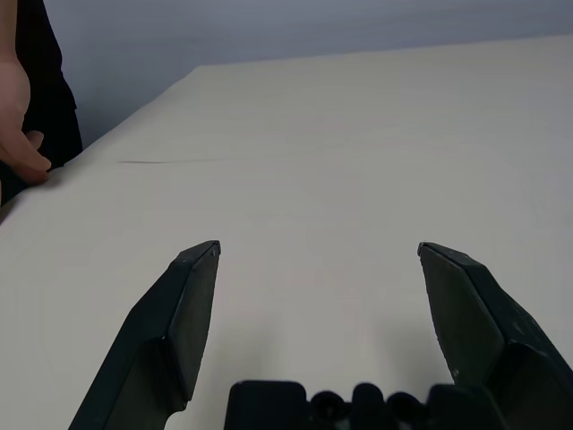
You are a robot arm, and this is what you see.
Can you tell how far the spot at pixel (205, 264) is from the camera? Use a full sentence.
Relative to the camera, the spot at pixel (205, 264) sits at a depth of 11 cm.
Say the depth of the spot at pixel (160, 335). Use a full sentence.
The distance between the camera and the spot at pixel (160, 335) comes out to 7 cm.
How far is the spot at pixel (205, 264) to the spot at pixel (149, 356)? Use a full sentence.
The estimated distance from the spot at pixel (149, 356) to the spot at pixel (205, 264) is 4 cm.
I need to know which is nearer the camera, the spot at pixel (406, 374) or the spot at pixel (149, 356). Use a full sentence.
From the camera's viewpoint, the closer of the spot at pixel (406, 374) and the spot at pixel (149, 356) is the spot at pixel (149, 356).
